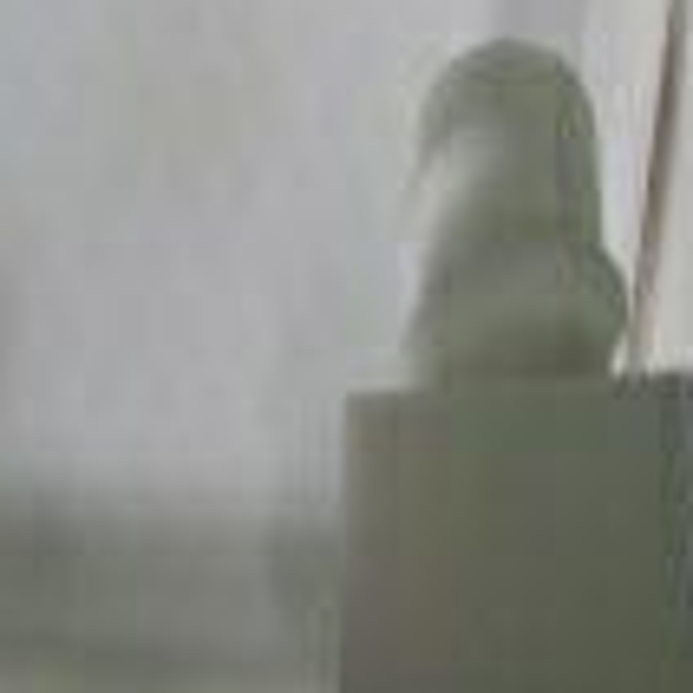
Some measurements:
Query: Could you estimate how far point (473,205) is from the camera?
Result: 9.2 cm
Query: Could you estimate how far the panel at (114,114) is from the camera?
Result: 18.5 cm
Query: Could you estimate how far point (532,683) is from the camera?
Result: 7.9 cm
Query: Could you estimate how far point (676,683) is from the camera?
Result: 7.7 cm
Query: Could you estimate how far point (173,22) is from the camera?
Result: 18.1 cm
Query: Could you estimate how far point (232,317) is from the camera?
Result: 19.3 cm
